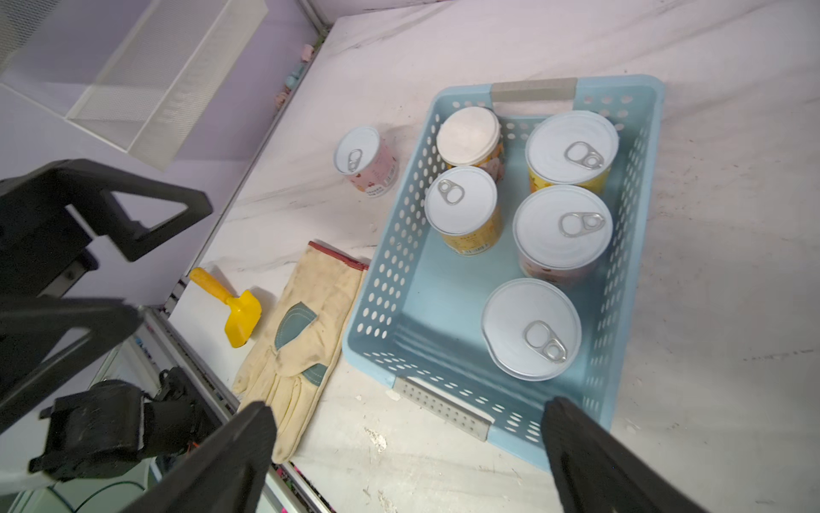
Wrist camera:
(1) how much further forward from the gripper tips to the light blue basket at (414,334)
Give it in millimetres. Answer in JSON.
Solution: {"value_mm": 195}
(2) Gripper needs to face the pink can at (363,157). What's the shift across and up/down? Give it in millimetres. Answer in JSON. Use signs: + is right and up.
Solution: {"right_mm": -59, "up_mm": 20}
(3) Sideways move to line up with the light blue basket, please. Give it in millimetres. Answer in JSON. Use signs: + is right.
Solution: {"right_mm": 9}
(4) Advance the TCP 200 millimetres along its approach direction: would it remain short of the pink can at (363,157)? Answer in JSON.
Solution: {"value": true}
